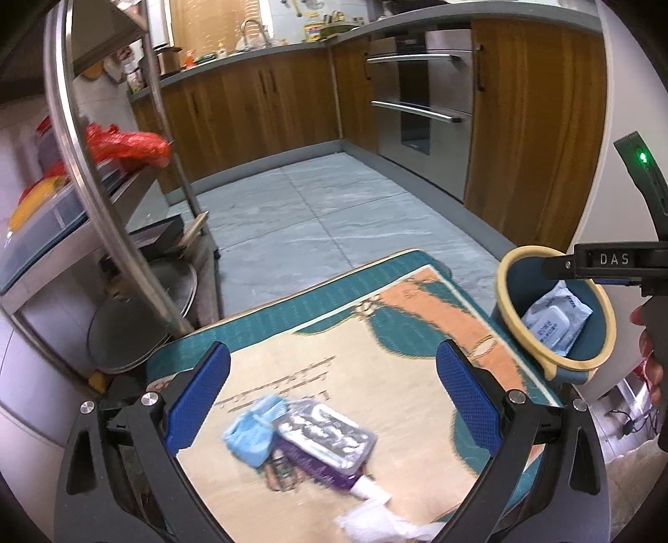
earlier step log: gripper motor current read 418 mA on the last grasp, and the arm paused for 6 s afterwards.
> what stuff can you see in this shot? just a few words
bin, mat, wrappers, shelf rack, cabinets, oven
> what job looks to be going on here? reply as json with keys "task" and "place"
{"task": "picking up litter from the mat, probably to put in the bin", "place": "kitchen"}
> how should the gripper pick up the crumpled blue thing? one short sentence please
close the jaws gently around its bunched-up middle and lift it straight up, since it looks soft and light.
> please estimate depth for the blue crumpled cloth at column 254, row 432
230 millimeters
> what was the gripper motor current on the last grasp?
418 mA
